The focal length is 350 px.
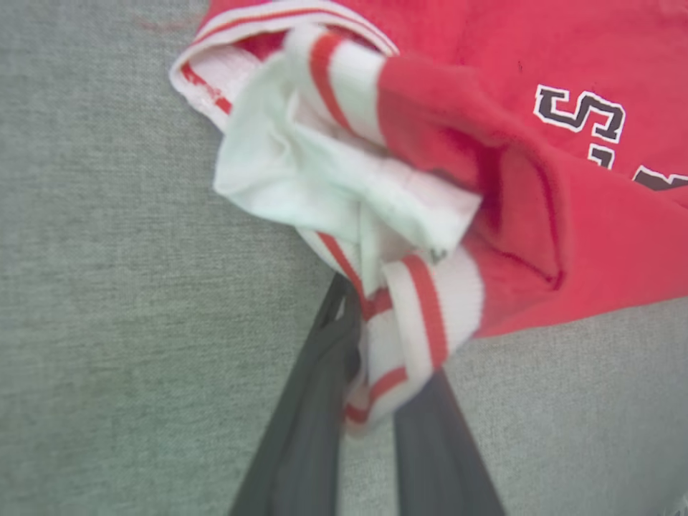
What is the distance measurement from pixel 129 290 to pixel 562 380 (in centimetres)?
18.6

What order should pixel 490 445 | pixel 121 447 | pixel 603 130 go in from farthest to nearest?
pixel 603 130 → pixel 490 445 → pixel 121 447

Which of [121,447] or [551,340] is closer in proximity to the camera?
[121,447]

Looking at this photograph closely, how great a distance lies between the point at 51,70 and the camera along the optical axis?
111 mm

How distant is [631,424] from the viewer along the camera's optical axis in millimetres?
180

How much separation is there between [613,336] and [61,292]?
23.7 cm

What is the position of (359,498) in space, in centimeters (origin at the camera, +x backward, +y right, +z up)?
(-13.4, 0.6, -9.1)

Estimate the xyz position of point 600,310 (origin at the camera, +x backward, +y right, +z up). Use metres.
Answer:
(-0.169, 0.133, -0.028)

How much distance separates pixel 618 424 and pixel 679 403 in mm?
63

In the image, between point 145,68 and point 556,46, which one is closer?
point 145,68

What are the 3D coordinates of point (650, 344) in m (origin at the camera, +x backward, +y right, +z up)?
(-0.184, 0.178, -0.051)

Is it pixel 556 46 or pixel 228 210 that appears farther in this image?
pixel 556 46

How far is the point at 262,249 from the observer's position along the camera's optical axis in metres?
0.12

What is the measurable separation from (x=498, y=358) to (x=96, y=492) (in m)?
0.15

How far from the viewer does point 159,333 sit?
115 mm

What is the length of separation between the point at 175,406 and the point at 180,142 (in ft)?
0.28

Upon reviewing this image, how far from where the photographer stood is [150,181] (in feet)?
0.38

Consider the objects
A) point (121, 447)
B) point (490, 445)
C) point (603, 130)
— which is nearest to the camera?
point (121, 447)

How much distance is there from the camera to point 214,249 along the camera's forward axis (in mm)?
120

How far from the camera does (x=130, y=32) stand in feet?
0.39

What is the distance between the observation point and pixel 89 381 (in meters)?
0.11

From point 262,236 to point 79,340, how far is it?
0.06 metres

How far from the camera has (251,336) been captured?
0.12m
